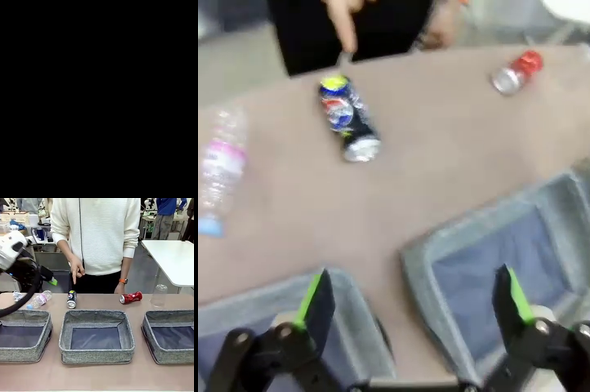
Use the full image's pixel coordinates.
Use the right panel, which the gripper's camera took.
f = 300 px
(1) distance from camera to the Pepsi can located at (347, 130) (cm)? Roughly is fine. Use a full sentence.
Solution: Relative to the camera, the Pepsi can located at (347, 130) sits at a depth of 36 centimetres.
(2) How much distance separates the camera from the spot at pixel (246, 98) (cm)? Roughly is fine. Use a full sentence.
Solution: The distance between the lens and the spot at pixel (246, 98) is 38 centimetres.
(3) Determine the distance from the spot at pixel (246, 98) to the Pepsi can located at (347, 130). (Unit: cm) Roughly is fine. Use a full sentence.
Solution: distance from the spot at pixel (246, 98) to the Pepsi can located at (347, 130) is roughly 17 centimetres
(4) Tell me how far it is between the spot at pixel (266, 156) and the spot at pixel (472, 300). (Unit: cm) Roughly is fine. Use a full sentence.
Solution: The direct distance between the spot at pixel (266, 156) and the spot at pixel (472, 300) works out to 34 centimetres.
